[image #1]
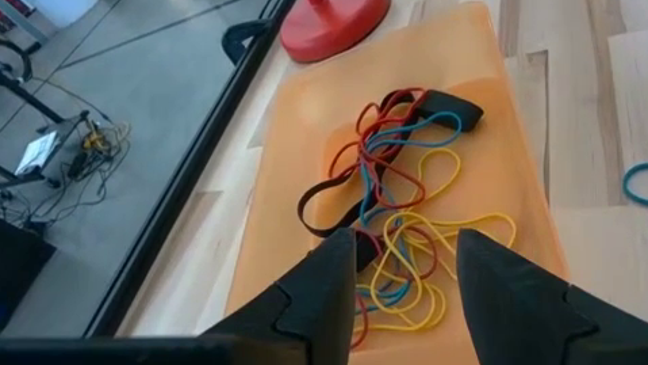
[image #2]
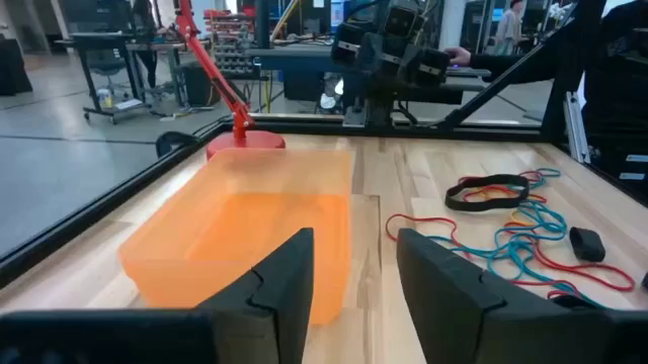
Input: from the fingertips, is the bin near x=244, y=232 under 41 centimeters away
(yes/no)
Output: yes
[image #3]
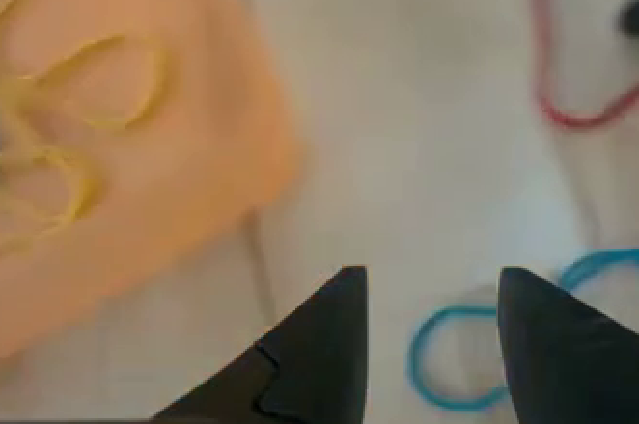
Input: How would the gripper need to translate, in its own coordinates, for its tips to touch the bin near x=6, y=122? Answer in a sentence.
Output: To land the fingertips on the bin near x=6, y=122, translate the gripper 14.5 centimeters to the left, 0.0 centimeters up and 12.2 centimeters forward.
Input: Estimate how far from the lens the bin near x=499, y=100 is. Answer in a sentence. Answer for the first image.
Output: Seen from the camera, the bin near x=499, y=100 lies at a depth of 35.0 centimeters.
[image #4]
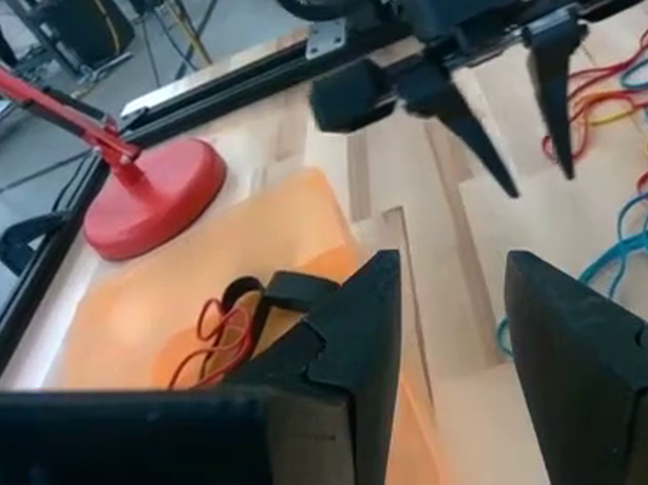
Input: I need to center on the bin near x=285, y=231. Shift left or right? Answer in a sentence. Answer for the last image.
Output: With respect to the fingers, the bin near x=285, y=231 is located on the left.
